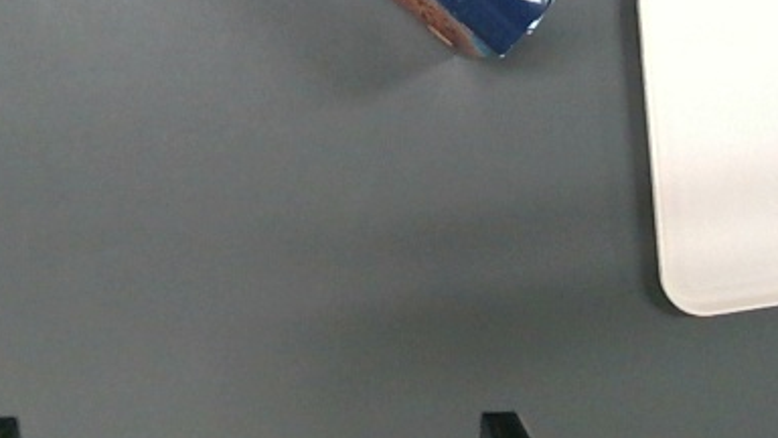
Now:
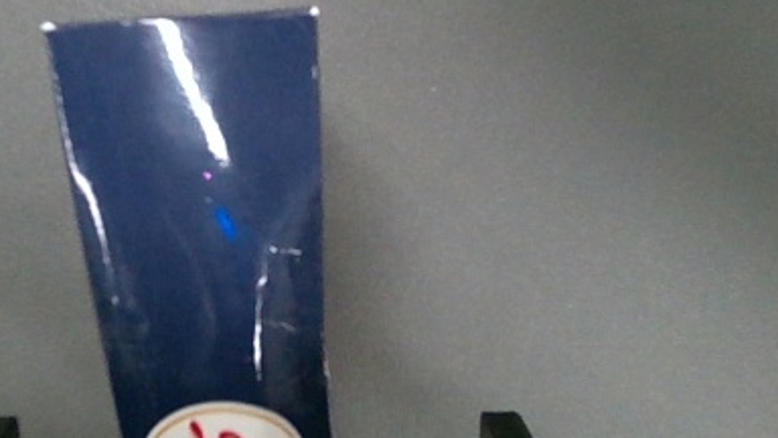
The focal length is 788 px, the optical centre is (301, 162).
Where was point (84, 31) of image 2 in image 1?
moved
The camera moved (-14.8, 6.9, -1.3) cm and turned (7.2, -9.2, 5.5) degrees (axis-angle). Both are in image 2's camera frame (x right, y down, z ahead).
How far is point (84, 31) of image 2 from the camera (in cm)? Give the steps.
Same point in image 1: it moved, so can't triangulate
Depth by eye ≈ 11.4 cm
